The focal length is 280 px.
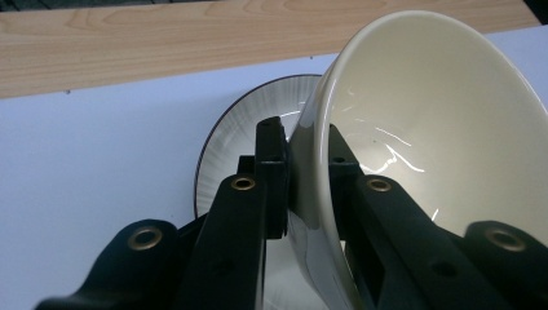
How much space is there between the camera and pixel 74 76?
226mm

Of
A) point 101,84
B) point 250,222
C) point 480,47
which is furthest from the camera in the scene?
point 101,84

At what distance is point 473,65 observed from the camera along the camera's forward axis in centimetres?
10.4

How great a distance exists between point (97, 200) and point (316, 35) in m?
0.258

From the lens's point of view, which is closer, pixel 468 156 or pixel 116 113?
pixel 468 156

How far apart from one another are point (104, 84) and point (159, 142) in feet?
0.263

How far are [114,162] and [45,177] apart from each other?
0.132 ft

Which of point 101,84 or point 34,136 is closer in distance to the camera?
point 34,136

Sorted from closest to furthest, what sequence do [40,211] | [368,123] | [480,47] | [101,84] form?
[480,47]
[368,123]
[40,211]
[101,84]

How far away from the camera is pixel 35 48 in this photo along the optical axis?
228mm

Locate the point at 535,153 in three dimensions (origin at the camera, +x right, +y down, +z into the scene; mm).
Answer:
(97, -1, 104)

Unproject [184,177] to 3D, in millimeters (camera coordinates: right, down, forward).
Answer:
(-63, 16, 197)

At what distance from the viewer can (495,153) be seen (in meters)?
0.112

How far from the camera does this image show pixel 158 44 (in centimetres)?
25.5

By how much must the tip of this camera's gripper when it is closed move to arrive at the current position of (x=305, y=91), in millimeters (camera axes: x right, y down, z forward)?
(20, -45, 111)

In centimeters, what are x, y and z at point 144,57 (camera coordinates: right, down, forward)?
(-11.5, -8.7, 24.7)

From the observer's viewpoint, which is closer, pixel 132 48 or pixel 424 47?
pixel 424 47

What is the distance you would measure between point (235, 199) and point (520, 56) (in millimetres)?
425

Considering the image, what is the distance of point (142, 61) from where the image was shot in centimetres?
24.5

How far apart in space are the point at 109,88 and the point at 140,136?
0.046 metres

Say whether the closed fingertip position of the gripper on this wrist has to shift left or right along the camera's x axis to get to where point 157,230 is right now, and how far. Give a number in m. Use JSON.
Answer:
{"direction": "left", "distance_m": 0.031}

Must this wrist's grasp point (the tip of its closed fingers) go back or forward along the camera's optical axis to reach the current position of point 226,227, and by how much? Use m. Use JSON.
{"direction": "back", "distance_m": 0.047}

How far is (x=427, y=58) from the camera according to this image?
10.5 cm

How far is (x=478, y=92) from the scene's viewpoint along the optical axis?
0.358 feet

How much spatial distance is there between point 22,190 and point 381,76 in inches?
8.44

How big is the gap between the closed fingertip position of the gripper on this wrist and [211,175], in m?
0.086

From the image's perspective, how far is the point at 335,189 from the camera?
0.075 meters
